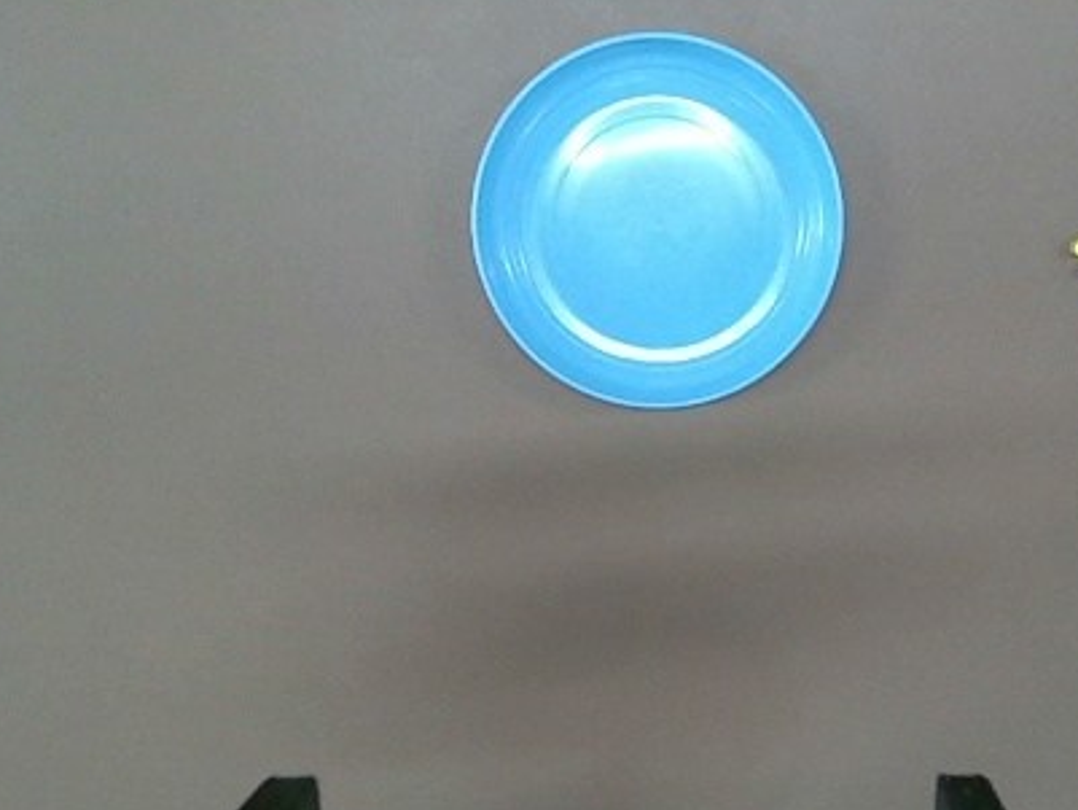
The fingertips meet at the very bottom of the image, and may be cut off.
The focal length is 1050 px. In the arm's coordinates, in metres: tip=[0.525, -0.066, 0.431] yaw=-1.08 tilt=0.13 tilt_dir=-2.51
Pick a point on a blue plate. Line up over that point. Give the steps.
Blue plate: at (654, 192)
Spot straight below the gripper: (664, 353)
Gap right in the image ≈ -0.003 m
Gap up in the image ≈ 0.089 m
Image right, in the arm's axes = (cos(yaw), sin(yaw)) = (cos(-1.08), sin(-1.08)) = (0.471, -0.882)
Image up, in the arm's axes = (-sin(yaw), cos(yaw)) = (0.882, 0.471)
Move = gap right · image right + gap up · image up = -0.003 · (0.471, -0.882) + 0.089 · (0.882, 0.471) = (0.077, 0.045) m
New position = tip + move = (0.525, -0.066) + (0.077, 0.045) = (0.602, -0.021) m
Distance to move = √(0.077² + 0.045²) = 0.089 m
Lined up to begin with (within 0.02 m)? 0.089 ≥ 0.02, so no
